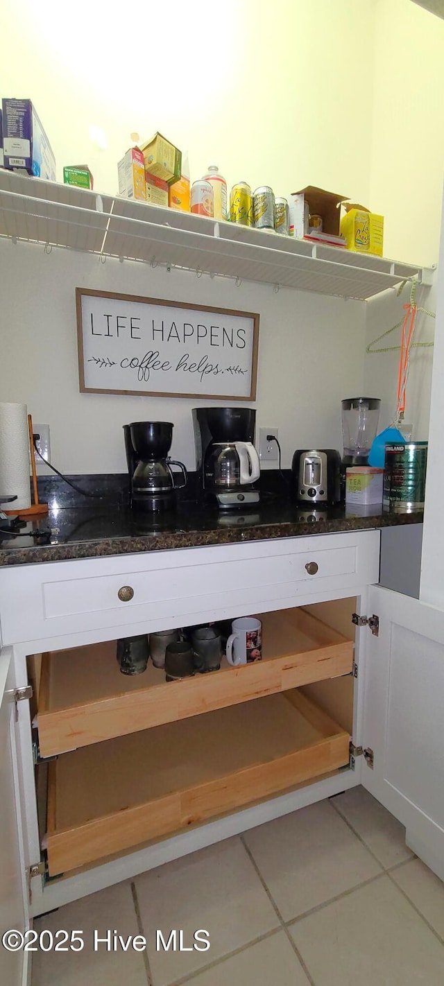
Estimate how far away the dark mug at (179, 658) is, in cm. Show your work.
Edge pixels: (179, 641), (179, 680)
Real span ≈ 10.3 cm
Span in the image = 680 − 641 = 39 px
Focal length ≈ 420 px
Distance = focal length × real span ÷ span in the image = 420 × 10.3 ÷ 39 = 110.9 cm
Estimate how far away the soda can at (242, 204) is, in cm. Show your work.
Edge pixels: (241, 182), (241, 225)
Real span ≈ 13.1 cm
Span in the image = 225 − 182 = 43 px
Distance = focal length × real span ÷ span in the image = 420 × 13.1 ÷ 43 = 128.0 cm
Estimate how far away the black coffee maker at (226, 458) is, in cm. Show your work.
Edge pixels: (223, 407), (231, 509)
Real span ≈ 31.2 cm
Span in the image = √((231 − 223)² + (509 − 407)²) = 102 px
Distance = focal length × real span ÷ span in the image = 420 × 31.2 ÷ 102 = 128.5 cm
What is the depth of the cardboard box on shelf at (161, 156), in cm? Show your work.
Edge pixels: (142, 146), (180, 178)
Real span ≈ 13.3 cm
Span in the image = √((180 − 142)² + (178 − 146)²) = 50 px
Distance = focal length × real span ÷ span in the image = 420 × 13.3 ÷ 50 = 111.7 cm
